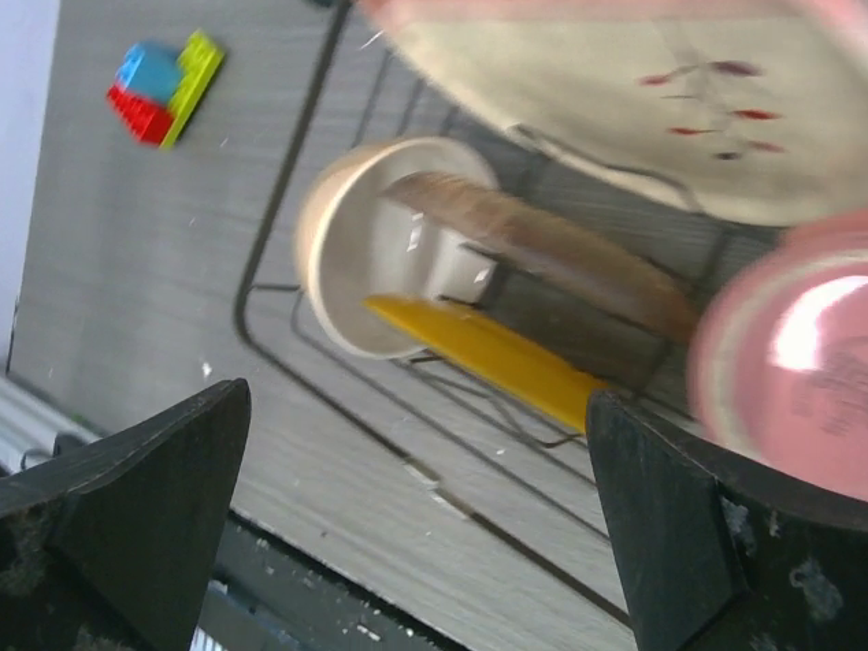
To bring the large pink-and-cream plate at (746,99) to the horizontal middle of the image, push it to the left.
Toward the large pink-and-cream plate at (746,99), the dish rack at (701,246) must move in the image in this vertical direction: up.
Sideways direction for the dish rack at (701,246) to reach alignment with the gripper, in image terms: left.
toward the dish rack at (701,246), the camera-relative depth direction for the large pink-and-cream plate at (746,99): farther
